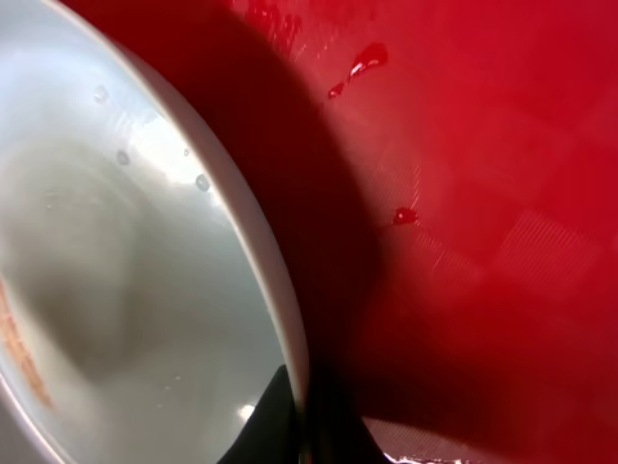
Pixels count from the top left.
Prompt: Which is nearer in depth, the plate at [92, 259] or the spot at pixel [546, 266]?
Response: spot at pixel [546, 266]

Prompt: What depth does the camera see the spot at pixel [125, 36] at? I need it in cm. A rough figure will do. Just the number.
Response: 10

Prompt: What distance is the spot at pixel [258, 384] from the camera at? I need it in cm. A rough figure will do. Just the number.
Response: 10

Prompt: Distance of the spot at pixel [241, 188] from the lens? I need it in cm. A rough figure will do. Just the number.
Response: 9

